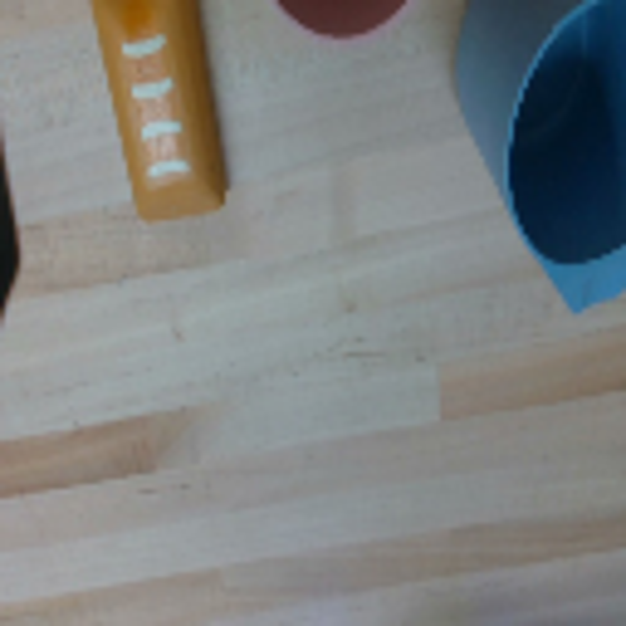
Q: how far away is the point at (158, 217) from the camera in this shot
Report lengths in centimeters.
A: That's 32.1 cm.
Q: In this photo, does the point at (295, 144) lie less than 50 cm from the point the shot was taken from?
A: yes
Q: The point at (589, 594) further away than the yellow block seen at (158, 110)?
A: yes
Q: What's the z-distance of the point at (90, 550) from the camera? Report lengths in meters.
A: Roughly 0.421 m.
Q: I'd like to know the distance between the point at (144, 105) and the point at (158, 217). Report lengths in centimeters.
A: It's about 4.5 cm.
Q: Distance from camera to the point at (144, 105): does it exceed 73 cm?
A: no
